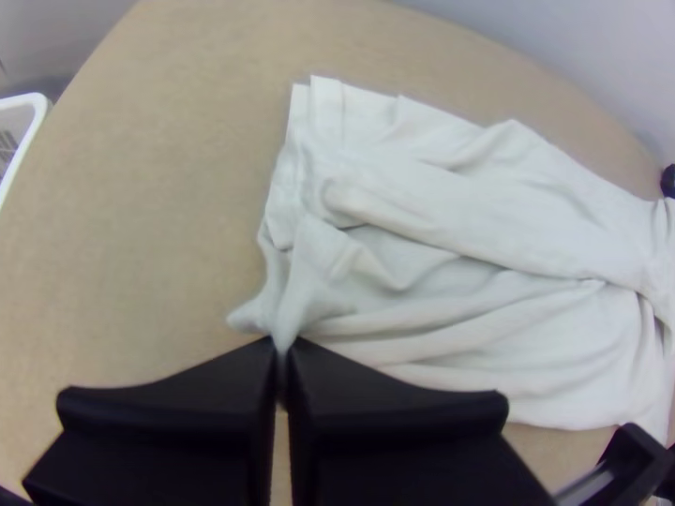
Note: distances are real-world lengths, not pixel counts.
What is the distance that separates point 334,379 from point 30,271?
219mm

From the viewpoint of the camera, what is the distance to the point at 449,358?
0.613 feet

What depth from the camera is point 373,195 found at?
18.5cm

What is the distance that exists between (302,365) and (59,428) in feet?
0.588

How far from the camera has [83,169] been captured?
0.176m

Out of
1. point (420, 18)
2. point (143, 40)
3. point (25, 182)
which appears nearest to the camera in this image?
point (25, 182)

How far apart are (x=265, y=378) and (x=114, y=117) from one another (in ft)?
0.810

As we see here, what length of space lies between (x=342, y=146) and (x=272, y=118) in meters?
0.063

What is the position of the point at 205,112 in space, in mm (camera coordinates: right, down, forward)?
(-94, -106, 211)

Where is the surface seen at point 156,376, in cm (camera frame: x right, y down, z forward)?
(-9.6, 6.8, 14.7)

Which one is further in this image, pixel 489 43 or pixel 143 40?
pixel 489 43

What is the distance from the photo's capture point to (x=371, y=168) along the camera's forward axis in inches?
7.61

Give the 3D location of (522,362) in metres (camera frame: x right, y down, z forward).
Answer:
(0.138, 0.076, 0.198)

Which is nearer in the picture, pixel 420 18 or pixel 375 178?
pixel 375 178

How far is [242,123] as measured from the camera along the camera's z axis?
8.39 inches

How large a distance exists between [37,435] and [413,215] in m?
0.278

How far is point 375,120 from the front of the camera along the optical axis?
0.703ft

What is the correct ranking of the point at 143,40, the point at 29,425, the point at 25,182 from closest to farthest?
1. the point at 29,425
2. the point at 25,182
3. the point at 143,40

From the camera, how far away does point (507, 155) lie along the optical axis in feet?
0.747

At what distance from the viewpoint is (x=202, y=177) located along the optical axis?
0.192 meters

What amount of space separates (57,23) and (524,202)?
26.70 inches

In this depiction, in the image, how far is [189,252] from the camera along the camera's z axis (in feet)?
0.572

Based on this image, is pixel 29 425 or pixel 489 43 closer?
pixel 29 425
